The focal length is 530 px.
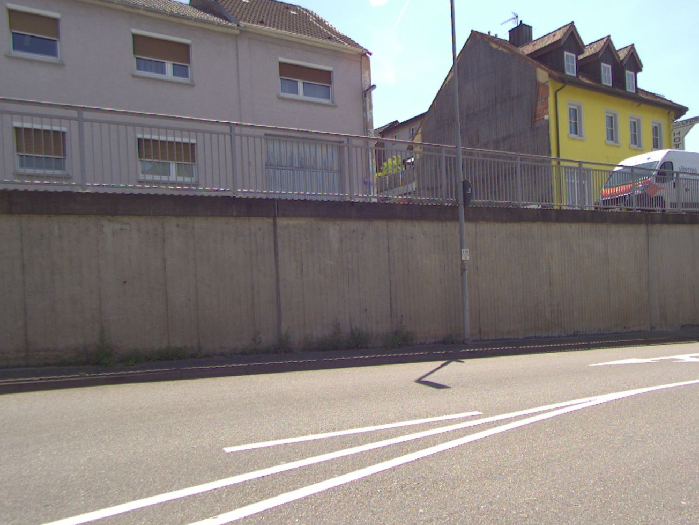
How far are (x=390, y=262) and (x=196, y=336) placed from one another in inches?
167

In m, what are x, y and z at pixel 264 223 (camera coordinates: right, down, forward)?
(-1.56, -0.69, 9.70)

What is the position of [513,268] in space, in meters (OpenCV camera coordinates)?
(4.06, 0.15, 13.00)

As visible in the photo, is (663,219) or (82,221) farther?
(663,219)

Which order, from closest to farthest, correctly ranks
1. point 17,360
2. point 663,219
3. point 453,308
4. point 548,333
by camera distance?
point 17,360
point 453,308
point 548,333
point 663,219

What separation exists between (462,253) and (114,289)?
7.02 m

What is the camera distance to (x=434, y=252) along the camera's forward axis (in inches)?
461

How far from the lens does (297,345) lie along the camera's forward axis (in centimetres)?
992

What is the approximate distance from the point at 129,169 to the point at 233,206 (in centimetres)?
777

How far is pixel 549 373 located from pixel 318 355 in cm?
383

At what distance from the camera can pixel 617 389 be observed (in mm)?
7209

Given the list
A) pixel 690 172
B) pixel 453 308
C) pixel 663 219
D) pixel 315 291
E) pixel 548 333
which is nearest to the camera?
pixel 315 291

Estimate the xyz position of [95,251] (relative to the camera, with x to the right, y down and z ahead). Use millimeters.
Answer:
(-3961, -164, 8273)

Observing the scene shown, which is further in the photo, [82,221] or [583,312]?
[583,312]

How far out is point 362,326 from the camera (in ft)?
35.1

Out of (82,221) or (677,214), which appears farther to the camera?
(677,214)

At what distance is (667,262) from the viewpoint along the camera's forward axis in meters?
16.5

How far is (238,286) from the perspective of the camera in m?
9.39

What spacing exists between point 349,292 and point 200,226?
3.19m

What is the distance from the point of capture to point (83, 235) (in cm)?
819

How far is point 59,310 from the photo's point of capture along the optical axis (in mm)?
7970

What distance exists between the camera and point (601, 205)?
17.9m

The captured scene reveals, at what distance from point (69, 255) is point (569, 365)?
27.6 feet
